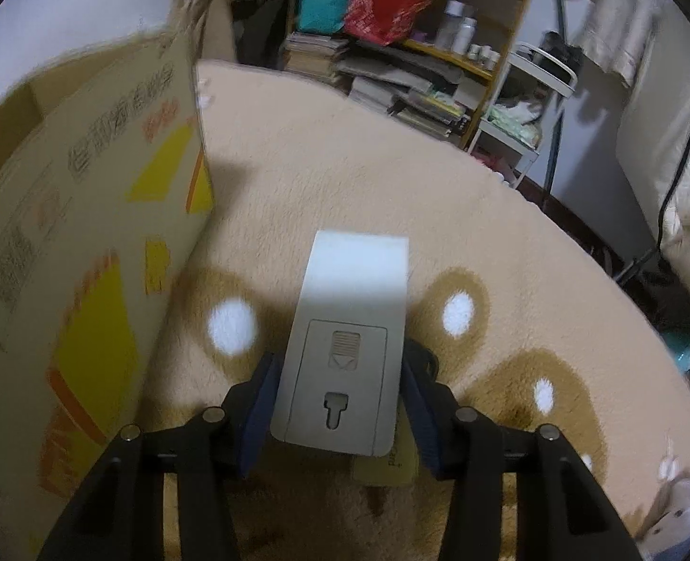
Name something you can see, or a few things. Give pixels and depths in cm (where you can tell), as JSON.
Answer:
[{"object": "blanket", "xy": [507, 215], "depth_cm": 22.2}, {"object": "white trolley", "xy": [526, 111], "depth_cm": 60.6}, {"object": "tan slip", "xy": [383, 467], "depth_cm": 10.3}, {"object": "plush toy", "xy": [673, 515]}]

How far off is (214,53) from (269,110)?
2.877ft

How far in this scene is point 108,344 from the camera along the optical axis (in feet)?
0.25

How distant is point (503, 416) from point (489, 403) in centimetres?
1.2

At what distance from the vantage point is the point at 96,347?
69 millimetres

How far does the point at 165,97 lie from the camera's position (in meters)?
0.07

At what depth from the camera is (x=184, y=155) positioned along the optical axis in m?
0.11

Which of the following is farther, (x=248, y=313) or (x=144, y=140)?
(x=248, y=313)

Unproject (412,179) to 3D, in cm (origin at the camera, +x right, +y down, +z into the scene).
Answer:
(5.3, -7.9, 21.6)

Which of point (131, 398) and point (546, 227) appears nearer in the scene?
point (131, 398)

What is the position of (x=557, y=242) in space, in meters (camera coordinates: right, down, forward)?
(0.204, -0.037, 0.227)

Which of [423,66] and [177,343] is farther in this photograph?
[423,66]

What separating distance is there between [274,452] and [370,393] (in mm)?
51

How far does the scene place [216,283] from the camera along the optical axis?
14.0cm

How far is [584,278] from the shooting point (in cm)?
21.1

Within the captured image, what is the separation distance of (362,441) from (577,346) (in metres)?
0.18

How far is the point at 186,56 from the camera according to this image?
75 millimetres

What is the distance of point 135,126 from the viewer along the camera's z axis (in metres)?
0.07
